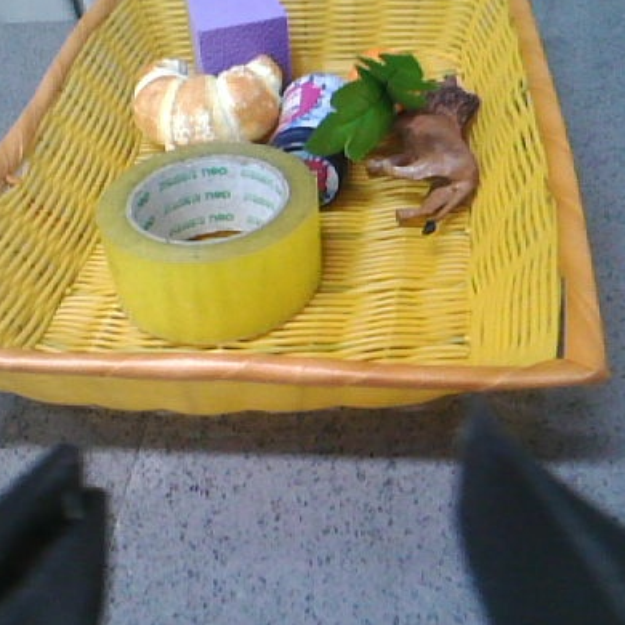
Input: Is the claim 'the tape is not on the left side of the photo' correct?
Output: no
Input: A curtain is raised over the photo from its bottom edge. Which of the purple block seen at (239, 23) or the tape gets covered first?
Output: the tape
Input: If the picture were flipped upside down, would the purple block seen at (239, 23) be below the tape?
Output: yes
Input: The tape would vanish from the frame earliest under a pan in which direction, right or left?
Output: right
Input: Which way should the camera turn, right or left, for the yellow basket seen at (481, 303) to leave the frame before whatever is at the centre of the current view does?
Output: left
